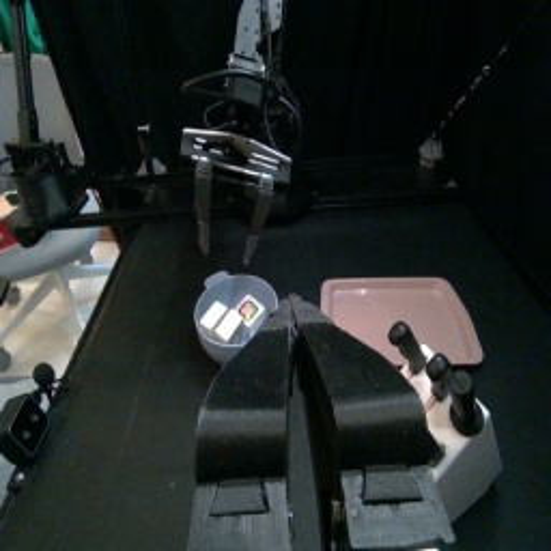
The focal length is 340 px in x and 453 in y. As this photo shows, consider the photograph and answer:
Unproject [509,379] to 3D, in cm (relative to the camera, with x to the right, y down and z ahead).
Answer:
(31.6, 10.9, 45.7)

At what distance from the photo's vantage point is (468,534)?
0.332 metres

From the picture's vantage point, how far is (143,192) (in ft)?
2.856

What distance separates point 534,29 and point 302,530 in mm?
669

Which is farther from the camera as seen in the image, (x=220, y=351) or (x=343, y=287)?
(x=343, y=287)

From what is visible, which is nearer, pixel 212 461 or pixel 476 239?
pixel 212 461

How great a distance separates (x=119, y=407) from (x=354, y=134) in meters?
0.720

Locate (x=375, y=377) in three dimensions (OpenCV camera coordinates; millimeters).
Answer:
(24, 19, 81)

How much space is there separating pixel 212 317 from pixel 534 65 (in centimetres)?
60.9

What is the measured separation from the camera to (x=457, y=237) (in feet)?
2.291

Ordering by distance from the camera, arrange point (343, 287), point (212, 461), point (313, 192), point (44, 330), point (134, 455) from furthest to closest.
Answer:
point (44, 330)
point (313, 192)
point (343, 287)
point (134, 455)
point (212, 461)

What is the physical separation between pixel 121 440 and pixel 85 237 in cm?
97.6

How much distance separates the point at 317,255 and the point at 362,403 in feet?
1.965

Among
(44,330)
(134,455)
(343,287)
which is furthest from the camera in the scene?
(44,330)

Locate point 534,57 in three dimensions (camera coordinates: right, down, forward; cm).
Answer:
(42.6, -26.9, 55.5)

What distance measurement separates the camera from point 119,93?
0.851 m

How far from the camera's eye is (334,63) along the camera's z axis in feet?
2.645

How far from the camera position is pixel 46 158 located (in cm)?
70.5

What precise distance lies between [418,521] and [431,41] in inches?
35.44

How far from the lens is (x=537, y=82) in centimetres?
55.2

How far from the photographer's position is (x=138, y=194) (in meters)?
0.880

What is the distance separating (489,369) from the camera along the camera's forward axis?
0.469m

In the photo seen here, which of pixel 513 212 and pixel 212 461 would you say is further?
pixel 513 212
